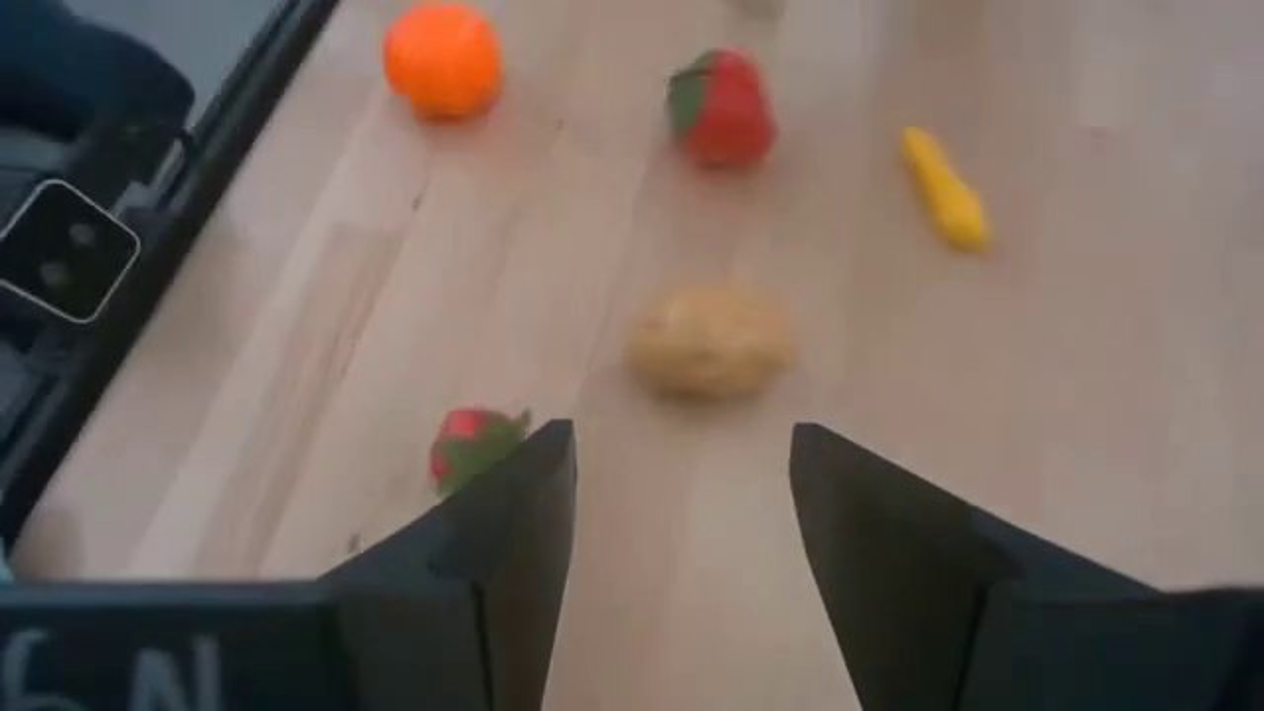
Which of the red strawberry @ (717, 105) or the tan potato survives longer if the picture is cropped upward from its bottom? The red strawberry
In image coordinates where y increases downward, which object has the smaller y value: the red strawberry @ (717, 105) or the tan potato? The red strawberry
